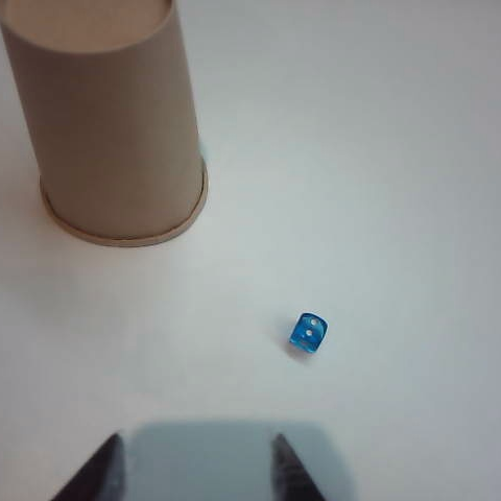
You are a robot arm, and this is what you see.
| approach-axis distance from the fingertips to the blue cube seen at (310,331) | 3.1 in |
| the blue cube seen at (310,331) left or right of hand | right |
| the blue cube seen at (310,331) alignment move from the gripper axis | right 1.3 in and down 1.7 in |
